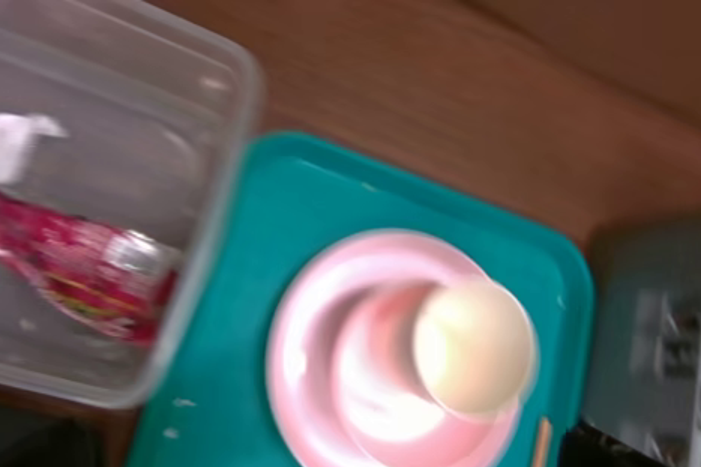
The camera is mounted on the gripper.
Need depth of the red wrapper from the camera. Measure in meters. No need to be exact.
0.29

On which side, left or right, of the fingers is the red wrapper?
left

